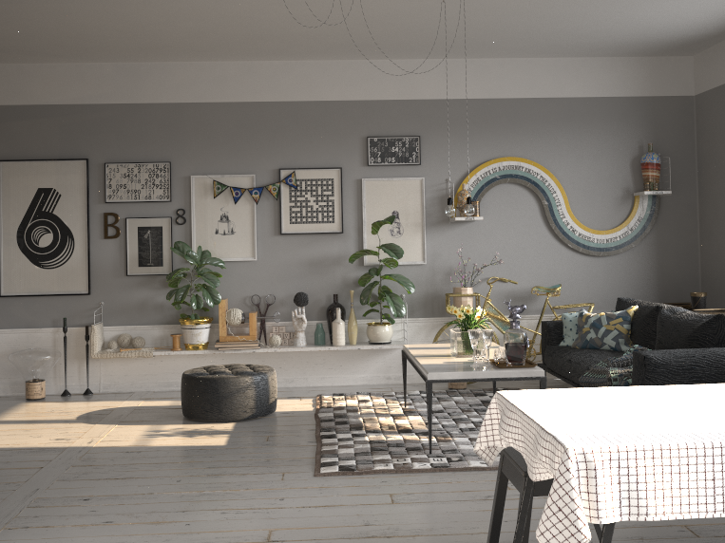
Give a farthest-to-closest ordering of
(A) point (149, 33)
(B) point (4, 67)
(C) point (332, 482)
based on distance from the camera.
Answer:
(B) point (4, 67)
(A) point (149, 33)
(C) point (332, 482)

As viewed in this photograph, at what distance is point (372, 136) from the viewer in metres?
7.73

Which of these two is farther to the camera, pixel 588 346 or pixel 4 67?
pixel 4 67

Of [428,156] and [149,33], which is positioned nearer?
[149,33]

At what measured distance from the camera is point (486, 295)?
783cm

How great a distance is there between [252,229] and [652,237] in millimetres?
3734

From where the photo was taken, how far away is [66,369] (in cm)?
764

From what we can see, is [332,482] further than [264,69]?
No

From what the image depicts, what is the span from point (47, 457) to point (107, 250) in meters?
2.69

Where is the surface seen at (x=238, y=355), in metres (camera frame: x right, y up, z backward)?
(-1.14, -0.76, -7.72)

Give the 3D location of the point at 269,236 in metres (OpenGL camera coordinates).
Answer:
(-0.85, 0.32, -7.70)

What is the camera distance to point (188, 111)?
25.0 feet

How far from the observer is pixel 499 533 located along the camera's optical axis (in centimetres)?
347

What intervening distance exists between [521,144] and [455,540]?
4842mm

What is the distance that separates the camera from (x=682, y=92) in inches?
310

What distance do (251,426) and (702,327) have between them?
315 cm

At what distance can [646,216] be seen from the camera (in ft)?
25.8

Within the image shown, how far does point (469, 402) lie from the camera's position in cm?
670

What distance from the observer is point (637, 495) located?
2.08 m

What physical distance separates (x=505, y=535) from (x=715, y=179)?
500cm

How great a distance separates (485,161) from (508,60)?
3.21ft

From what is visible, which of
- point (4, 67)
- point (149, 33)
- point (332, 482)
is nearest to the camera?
point (332, 482)

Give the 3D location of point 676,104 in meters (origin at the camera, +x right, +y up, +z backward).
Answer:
(2.96, 1.57, -7.87)
